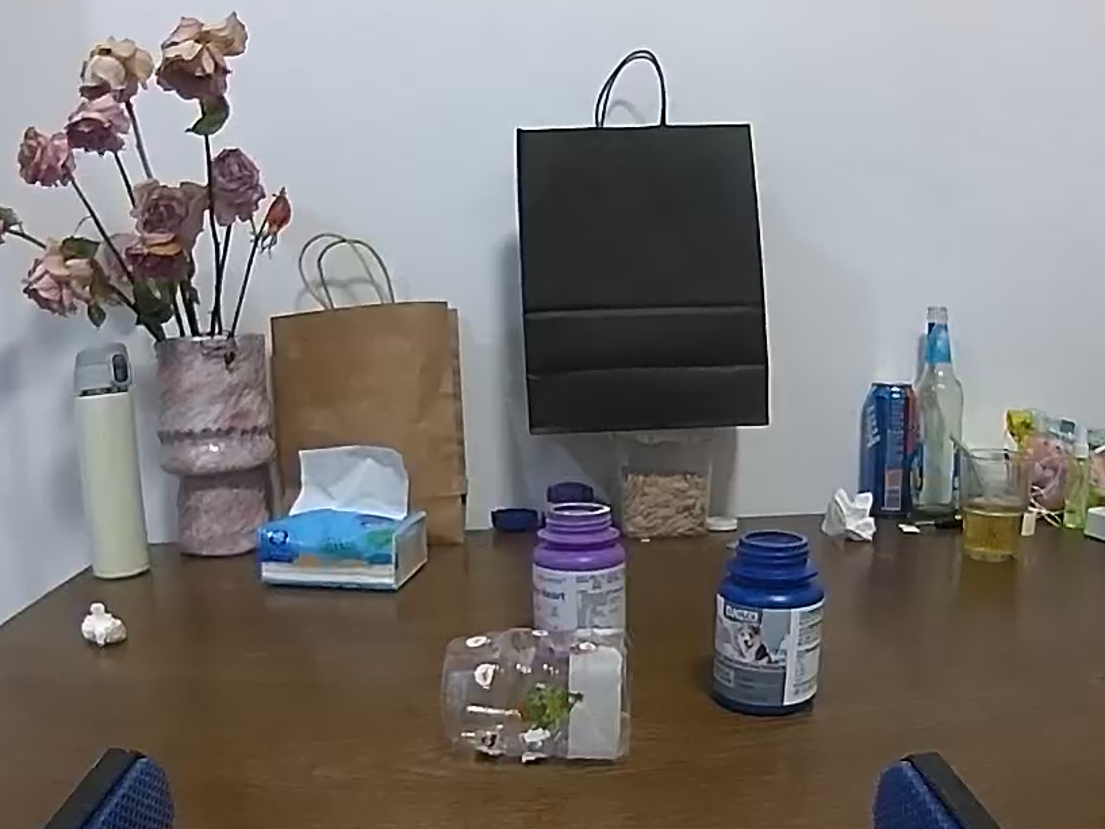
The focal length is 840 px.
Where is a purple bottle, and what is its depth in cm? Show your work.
Pixel: (575, 553)
Edge pixels: (533, 567), (624, 567)
Span in the image = 624 − 533 = 91 px
Actual span ≈ 5.8 cm
Depth = focal length × actual span ÷ span in the image = 840 × 5.8 ÷ 91 = 53.5 cm
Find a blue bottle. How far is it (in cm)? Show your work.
Pixel: (770, 609)
Edge pixels: (762, 714), (775, 531)
Span in the image = √((775 − 762)² + (714 − 531)²) = 183 px
Actual span ≈ 10.3 cm
Depth = focal length × actual span ÷ span in the image = 840 × 10.3 ÷ 183 = 47.3 cm
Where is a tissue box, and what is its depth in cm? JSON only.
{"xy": [319, 548], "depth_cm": 71.0}
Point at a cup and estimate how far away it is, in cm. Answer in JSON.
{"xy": [996, 475], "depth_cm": 79.9}
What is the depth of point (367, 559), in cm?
70.7
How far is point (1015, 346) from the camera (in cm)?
96.4
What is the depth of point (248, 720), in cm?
45.8
